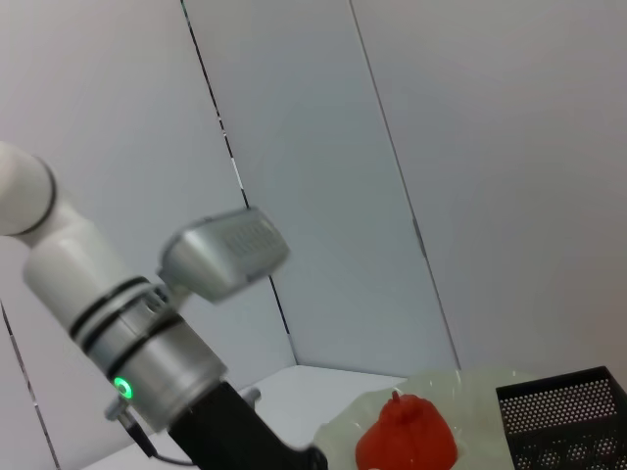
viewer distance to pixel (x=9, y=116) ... 864 millimeters
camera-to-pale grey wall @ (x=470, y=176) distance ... 610 millimeters
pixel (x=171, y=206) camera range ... 963 millimeters
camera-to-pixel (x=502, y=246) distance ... 603 millimeters
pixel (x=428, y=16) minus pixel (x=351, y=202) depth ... -188 millimeters
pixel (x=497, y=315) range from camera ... 636 millimeters
